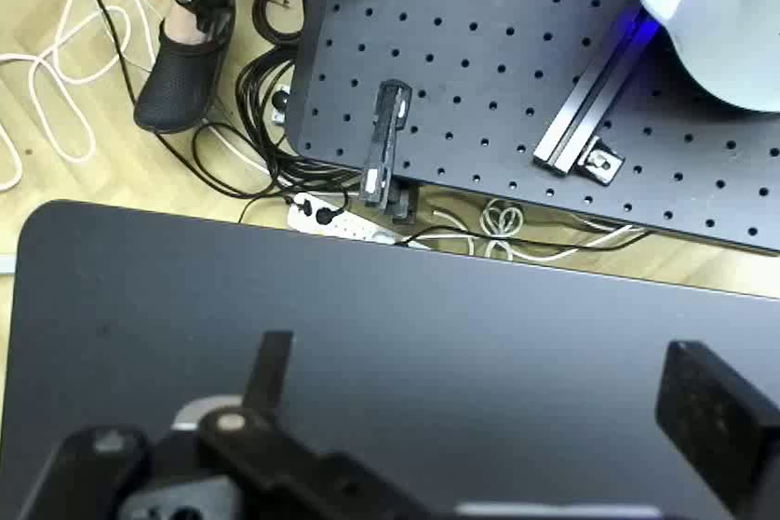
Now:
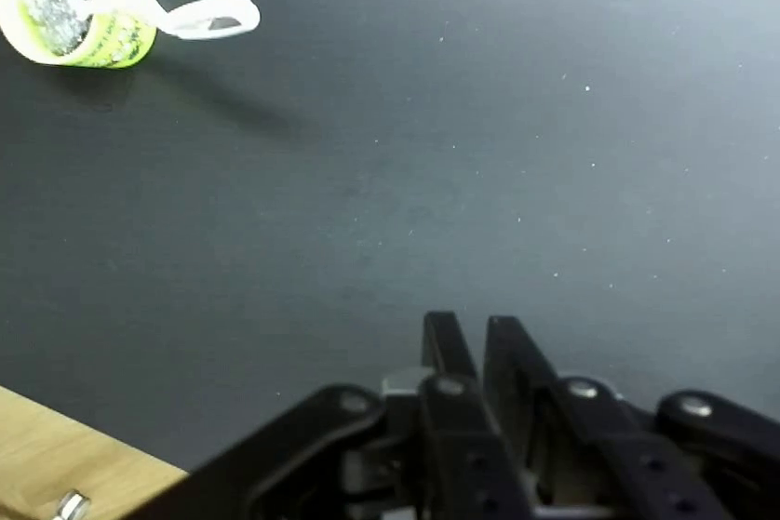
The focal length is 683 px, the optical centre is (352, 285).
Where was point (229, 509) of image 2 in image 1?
on the gripper
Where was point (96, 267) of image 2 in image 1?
out of view
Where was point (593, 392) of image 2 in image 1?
on the gripper
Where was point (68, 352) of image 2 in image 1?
out of view
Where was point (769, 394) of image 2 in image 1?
out of view
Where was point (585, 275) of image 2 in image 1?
out of view
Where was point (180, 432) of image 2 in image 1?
out of view
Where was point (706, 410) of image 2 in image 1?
on the gripper
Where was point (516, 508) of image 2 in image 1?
on the gripper
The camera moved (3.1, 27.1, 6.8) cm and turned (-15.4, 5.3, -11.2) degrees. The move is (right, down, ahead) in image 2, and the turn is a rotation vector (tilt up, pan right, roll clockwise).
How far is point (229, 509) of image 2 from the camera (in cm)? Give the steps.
Same point in image 1: it moves with the camera, so can't triangulate
Estimated depth ~ 9.3 cm
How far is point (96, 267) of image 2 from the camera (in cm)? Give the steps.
Same point in image 1: out of view, so can't triangulate
Estimated depth ~ 67.0 cm
